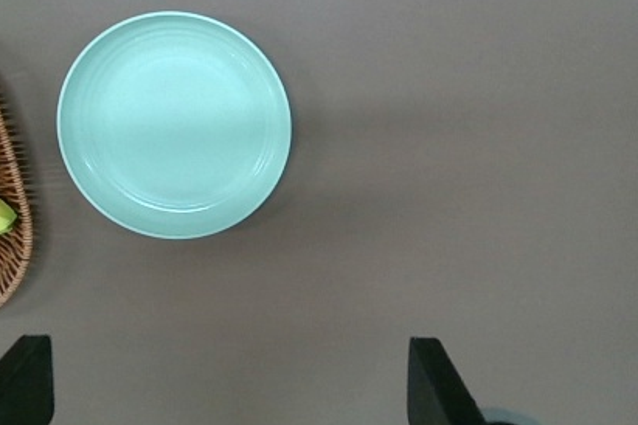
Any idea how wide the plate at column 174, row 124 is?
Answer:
About 19.9 centimeters.
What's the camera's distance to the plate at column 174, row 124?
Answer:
About 53.0 centimeters.
